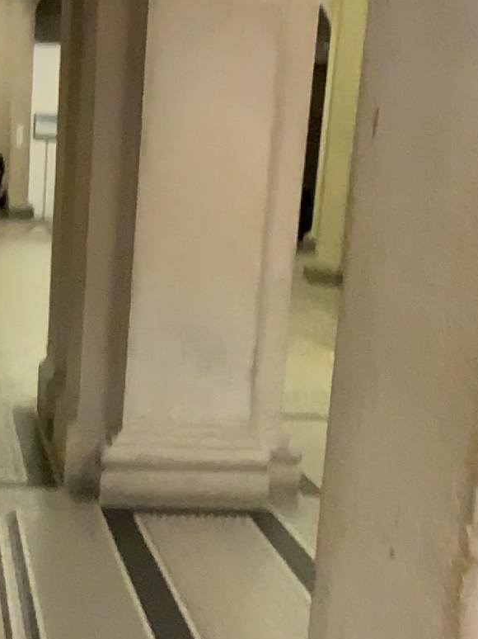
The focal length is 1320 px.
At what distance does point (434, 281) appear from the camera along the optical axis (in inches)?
60.7

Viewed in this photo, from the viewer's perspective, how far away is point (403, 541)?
62.8 inches

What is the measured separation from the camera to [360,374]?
5.82 ft

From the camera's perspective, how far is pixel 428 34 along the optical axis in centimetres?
161

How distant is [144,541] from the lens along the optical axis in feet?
15.8

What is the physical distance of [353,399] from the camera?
1794 mm
